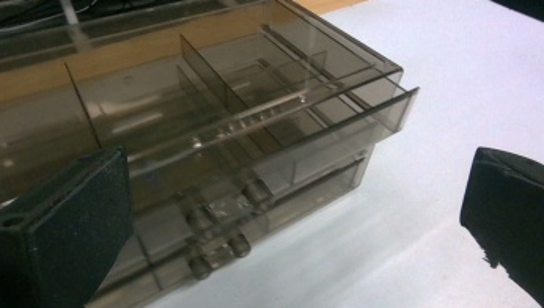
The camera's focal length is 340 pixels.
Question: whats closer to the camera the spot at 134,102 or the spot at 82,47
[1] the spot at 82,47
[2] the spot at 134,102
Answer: 1

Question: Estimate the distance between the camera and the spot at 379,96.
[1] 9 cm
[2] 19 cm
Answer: 2

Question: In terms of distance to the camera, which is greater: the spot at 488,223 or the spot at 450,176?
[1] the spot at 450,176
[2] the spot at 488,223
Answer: 1

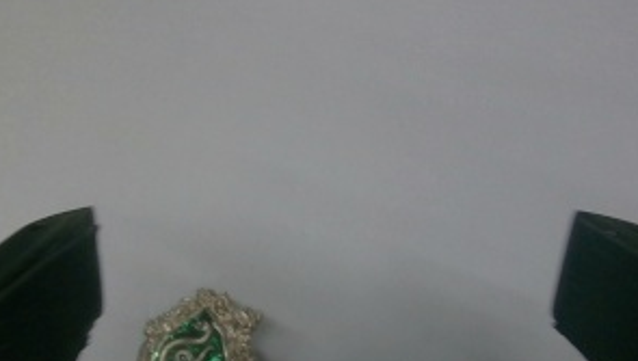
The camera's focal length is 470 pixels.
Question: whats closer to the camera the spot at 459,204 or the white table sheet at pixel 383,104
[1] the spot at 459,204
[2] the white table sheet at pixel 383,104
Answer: 1

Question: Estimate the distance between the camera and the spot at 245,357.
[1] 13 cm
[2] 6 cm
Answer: 1

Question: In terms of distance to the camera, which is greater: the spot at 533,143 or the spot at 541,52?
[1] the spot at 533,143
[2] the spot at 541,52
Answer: 2

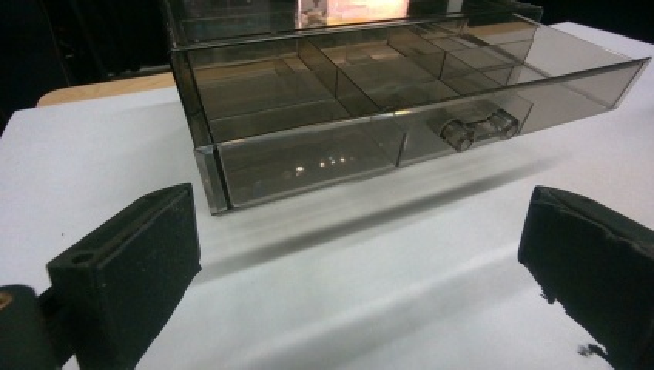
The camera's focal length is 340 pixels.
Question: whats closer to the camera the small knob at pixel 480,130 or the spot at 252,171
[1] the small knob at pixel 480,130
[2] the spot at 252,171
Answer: 2

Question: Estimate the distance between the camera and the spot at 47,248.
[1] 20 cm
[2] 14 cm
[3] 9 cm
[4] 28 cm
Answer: 1

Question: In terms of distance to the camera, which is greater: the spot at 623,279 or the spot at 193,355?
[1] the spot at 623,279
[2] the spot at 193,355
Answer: 2

